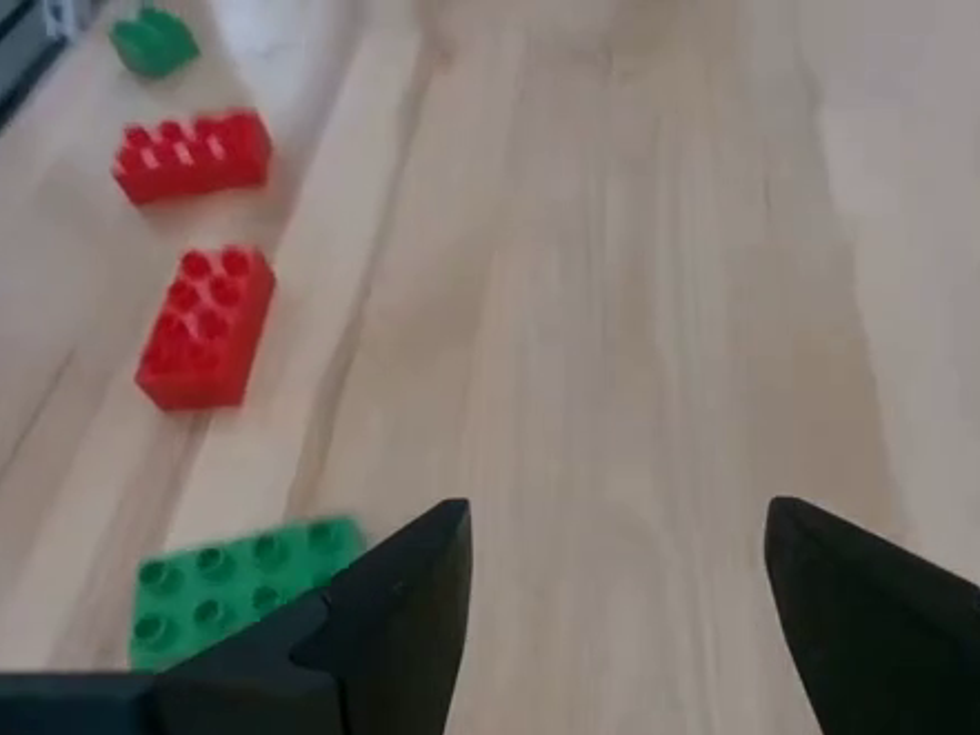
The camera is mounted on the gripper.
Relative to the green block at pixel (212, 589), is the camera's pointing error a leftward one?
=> No.
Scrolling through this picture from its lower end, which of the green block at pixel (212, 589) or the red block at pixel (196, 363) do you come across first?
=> The green block.
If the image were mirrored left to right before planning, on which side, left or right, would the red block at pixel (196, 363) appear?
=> Right.
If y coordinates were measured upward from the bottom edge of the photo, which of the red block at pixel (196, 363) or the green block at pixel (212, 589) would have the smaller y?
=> The green block.
